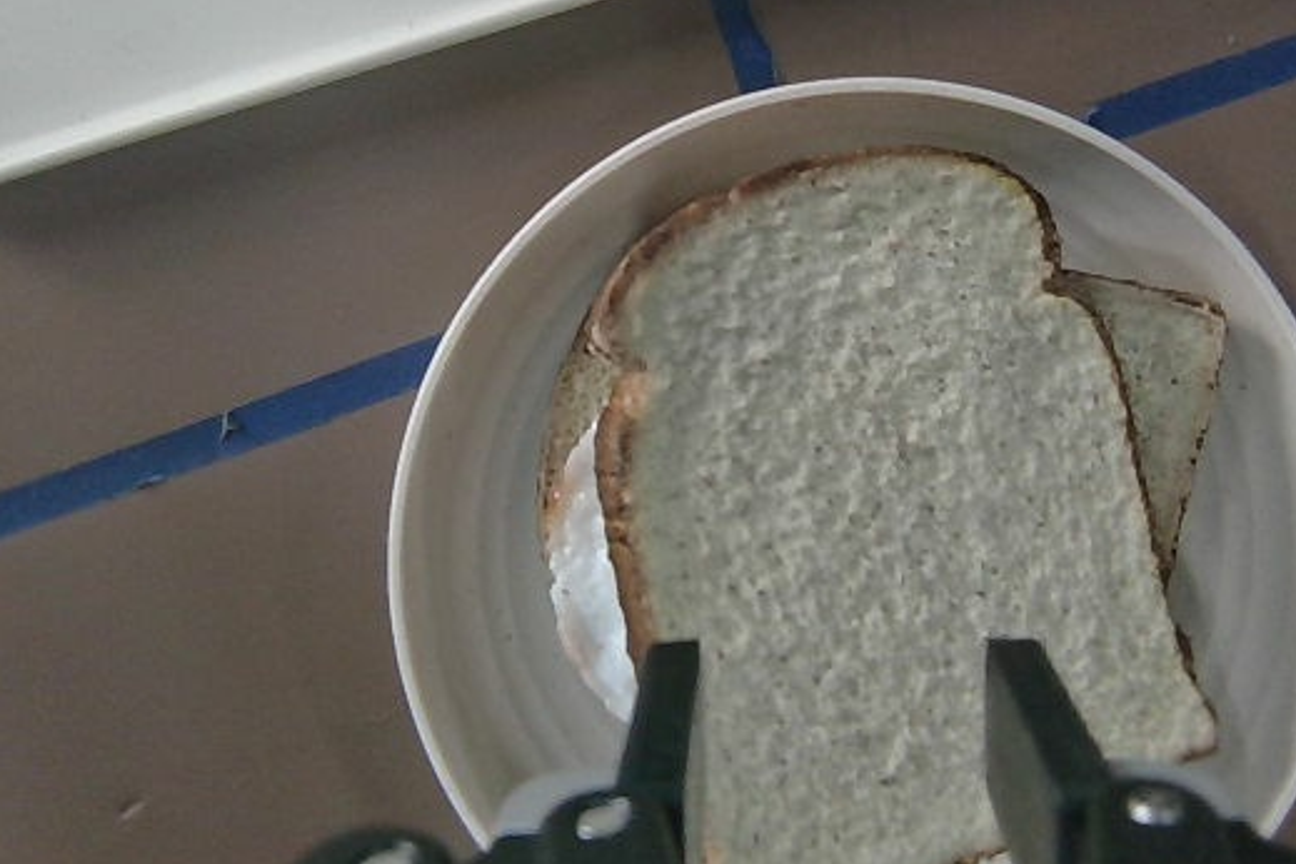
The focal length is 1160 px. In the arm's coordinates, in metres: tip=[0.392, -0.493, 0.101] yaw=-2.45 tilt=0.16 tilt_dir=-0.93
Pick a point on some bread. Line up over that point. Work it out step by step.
Bread: pixel (865, 453)
Spot straight below the gripper: (818, 612)
Error right in the image ≈ 0.010 m
Error up in the image ≈ 0.029 m
Image right, in the arm's axes = (cos(yaw), sin(yaw)) = (cos(-2.45), sin(-2.45)) = (-0.770, -0.638)
Image up, in the arm's axes = (-sin(yaw), cos(yaw)) = (0.638, -0.770)
Move = error right · image right + error up · image up = 0.010 · (-0.770, -0.638) + 0.029 · (0.638, -0.770) = (0.011, -0.029) m
Goal = tip + move = (0.392, -0.493) + (0.011, -0.029) = (0.403, -0.522) m
Length of the move = √(0.011² + (-0.029)²) = 0.031 m
Already lined up (within 0.02 m)? 0.031 ≥ 0.02, so no
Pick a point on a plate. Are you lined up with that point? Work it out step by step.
Plate: pixel (1264, 578)
Spot straight below the gripper: (818, 612)
Error right in the image ≈ 0.097 m
Error up in the image ≈ -0.001 m
Image right, in the arm's axes = (cos(yaw), sin(yaw)) = (cos(-2.45), sin(-2.45)) = (-0.770, -0.638)
Image up, in the arm's axes = (-sin(yaw), cos(yaw)) = (0.638, -0.770)
Move = error right · image right + error up · image up = 0.097 · (-0.770, -0.638) + (-0.001) · (0.638, -0.770) = (-0.075, -0.061) m
Goal = tip + move = (0.392, -0.493) + (-0.075, -0.061) = (0.317, -0.554) m
Length of the move = √((-0.075)² + (-0.061)²) = 0.097 m
Lined up (within 0.02 m)? 0.097 ≥ 0.02, so no
